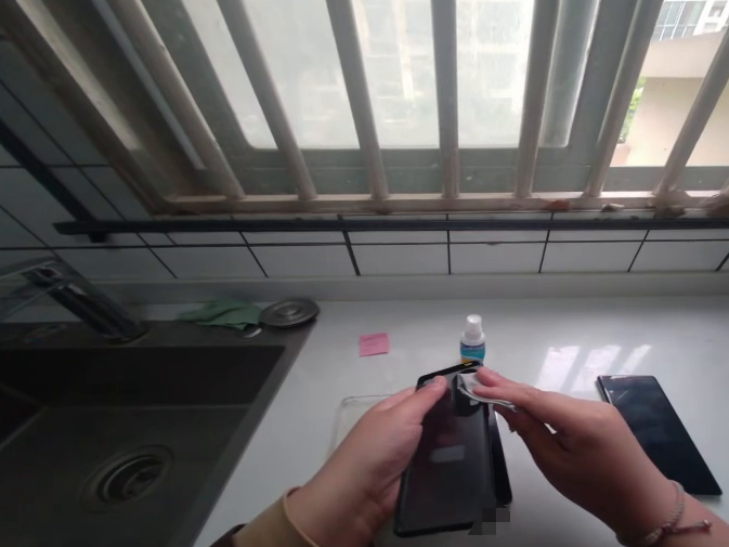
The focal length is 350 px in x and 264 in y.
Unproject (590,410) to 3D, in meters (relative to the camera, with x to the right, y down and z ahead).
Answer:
(0.158, 0.131, 0.208)

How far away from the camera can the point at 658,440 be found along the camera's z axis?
0.277 meters

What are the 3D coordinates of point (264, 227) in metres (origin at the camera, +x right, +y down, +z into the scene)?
(-0.132, -0.086, 0.562)

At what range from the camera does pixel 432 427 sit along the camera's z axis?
28.4 cm

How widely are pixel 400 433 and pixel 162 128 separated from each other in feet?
1.972

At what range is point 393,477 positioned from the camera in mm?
243

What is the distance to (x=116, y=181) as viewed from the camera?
1.823ft

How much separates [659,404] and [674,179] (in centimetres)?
38.8

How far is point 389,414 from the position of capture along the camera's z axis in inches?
10.78

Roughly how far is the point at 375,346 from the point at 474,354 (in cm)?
14.7

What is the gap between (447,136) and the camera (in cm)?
42.8

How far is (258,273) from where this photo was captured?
25.08 inches

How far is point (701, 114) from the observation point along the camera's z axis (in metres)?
0.336

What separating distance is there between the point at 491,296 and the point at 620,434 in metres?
0.409

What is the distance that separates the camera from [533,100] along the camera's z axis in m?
0.376

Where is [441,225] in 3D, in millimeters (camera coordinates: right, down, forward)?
(114, -95, 506)

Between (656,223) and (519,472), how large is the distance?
46.7cm

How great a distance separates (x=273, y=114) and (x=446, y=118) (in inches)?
7.85
